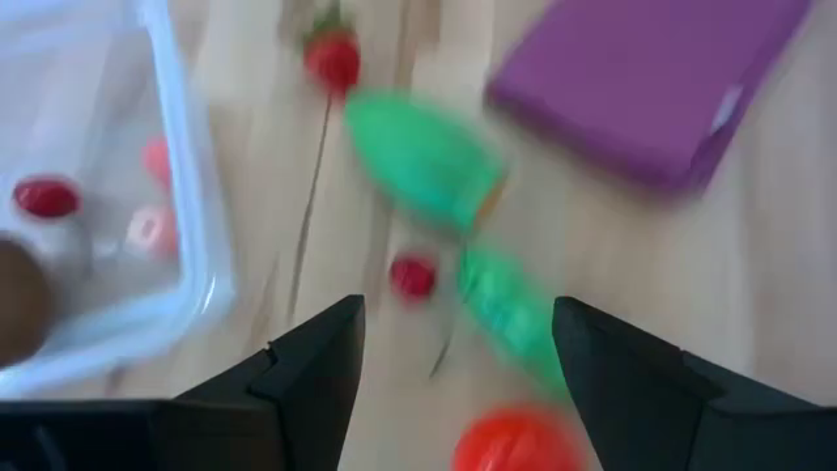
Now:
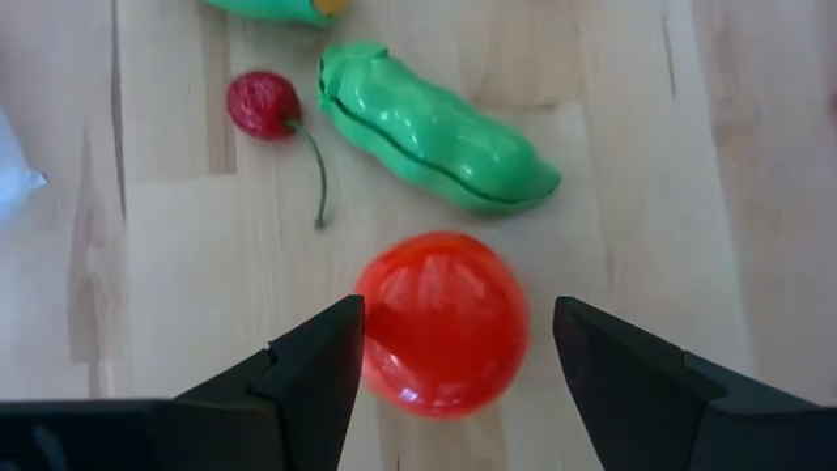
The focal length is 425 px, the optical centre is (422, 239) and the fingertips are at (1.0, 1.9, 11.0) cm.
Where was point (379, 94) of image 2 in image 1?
[498, 309]
